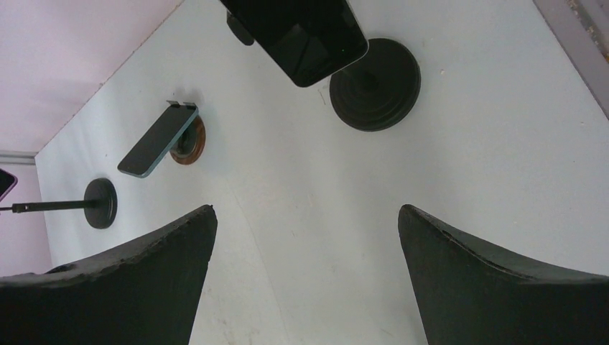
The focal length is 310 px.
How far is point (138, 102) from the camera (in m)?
0.632
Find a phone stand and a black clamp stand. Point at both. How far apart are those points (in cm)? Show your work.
Phone stand: pixel (375, 86), depth ≈ 37.2 cm
Black clamp stand: pixel (100, 201), depth ≈ 66.9 cm
Difference across the image ≈ 56.0 cm
Depth difference = 66.9 - 37.2 = 29.7 cm
Total distance = sqrt(difference across the image^2 + depth difference^2) = sqrt(56.0^2 + 29.7^2) = 63.4 cm
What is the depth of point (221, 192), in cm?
51.2
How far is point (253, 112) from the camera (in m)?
0.483
